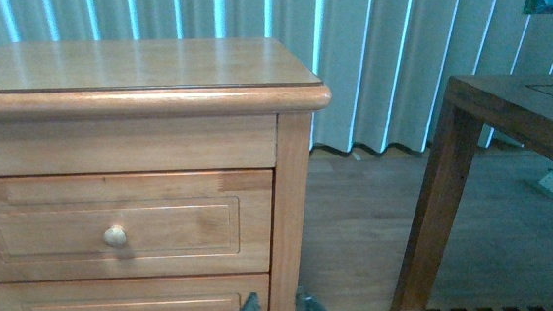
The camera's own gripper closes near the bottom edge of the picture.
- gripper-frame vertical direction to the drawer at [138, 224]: down
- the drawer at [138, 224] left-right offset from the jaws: 0.128 metres to the left
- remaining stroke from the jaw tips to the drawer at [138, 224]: 0.320 metres
